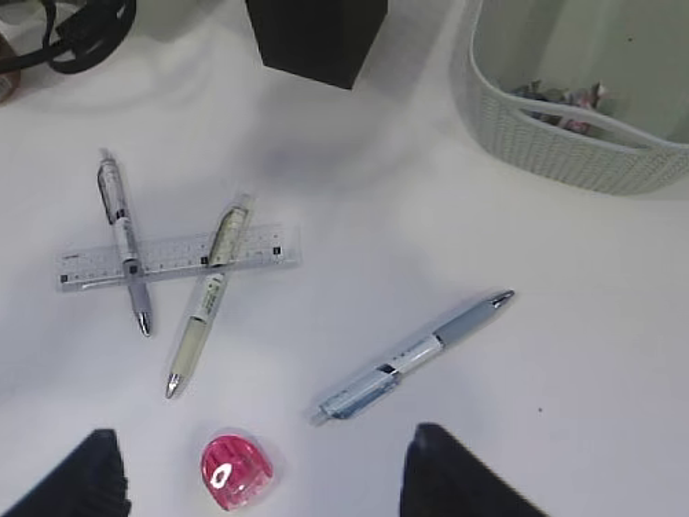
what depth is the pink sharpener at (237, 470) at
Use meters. About 0.405 meters
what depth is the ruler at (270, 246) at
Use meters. About 0.455 meters
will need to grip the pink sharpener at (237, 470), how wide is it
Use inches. About 1.4 inches
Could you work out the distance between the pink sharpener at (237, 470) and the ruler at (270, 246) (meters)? About 0.149 meters
